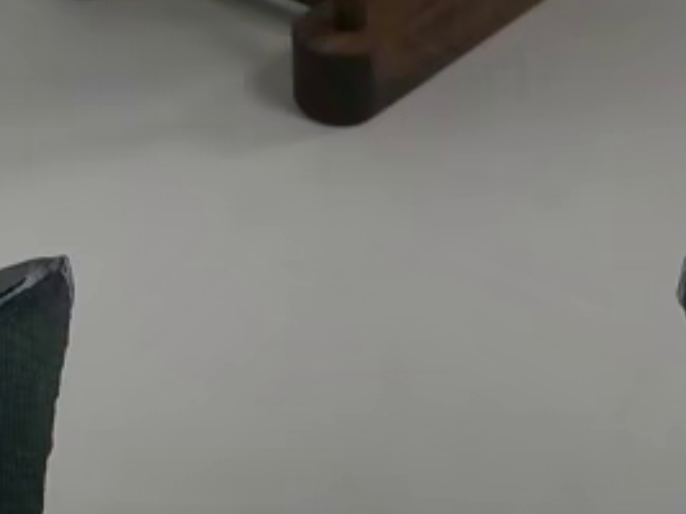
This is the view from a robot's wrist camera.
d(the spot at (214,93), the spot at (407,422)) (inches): 4
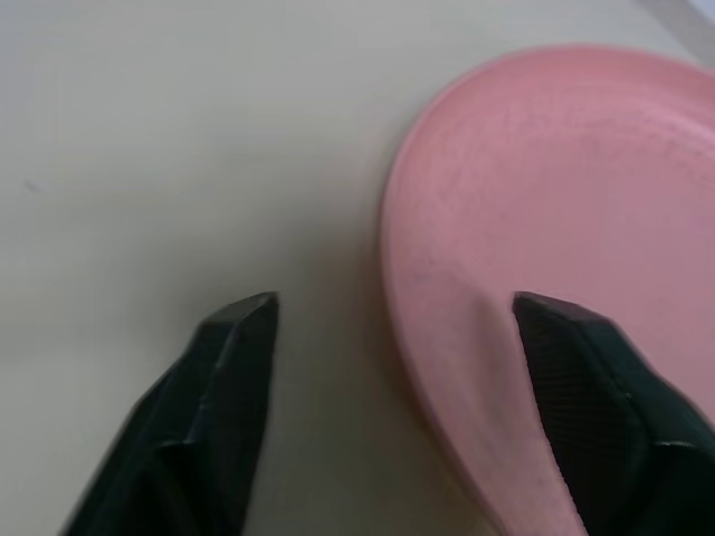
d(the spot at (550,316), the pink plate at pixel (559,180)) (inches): 3
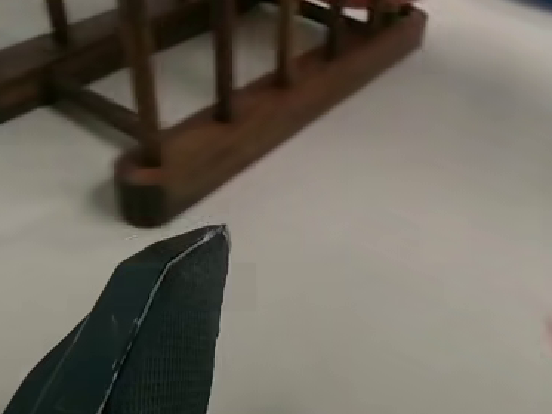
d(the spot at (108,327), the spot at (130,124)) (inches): 7
